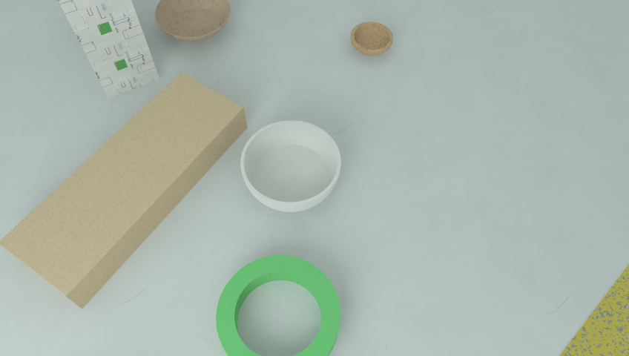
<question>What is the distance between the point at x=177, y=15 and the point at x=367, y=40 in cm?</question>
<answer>24.6</answer>
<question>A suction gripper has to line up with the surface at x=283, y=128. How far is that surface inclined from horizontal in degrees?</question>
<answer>83</answer>
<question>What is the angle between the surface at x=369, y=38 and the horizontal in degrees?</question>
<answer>0</answer>
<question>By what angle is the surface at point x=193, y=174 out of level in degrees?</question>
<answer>90</answer>
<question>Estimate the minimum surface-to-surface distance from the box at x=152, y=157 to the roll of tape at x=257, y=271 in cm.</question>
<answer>10.1</answer>
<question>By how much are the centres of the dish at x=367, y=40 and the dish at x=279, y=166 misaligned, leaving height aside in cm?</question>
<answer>21.7</answer>
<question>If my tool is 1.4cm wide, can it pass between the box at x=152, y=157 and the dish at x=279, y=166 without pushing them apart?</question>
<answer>Yes.</answer>
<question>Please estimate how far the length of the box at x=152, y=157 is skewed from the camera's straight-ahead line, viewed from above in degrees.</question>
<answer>32</answer>
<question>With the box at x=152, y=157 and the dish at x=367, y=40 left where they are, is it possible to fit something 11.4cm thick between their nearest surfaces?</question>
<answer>Yes.</answer>
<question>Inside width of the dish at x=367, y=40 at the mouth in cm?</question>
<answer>4.4</answer>
